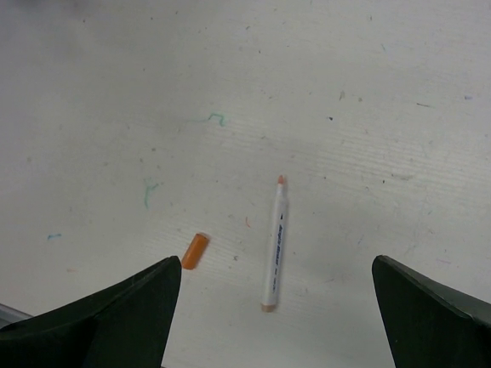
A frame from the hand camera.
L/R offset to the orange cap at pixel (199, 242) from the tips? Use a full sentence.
With respect to the gripper tips, the lateral displacement of the orange cap at pixel (199, 242) is 6.6 cm to the left.
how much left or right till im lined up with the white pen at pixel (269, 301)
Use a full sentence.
The left-right offset of the white pen at pixel (269, 301) with respect to the end effector is 0.7 cm to the left.
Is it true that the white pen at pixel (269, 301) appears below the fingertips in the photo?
Yes.
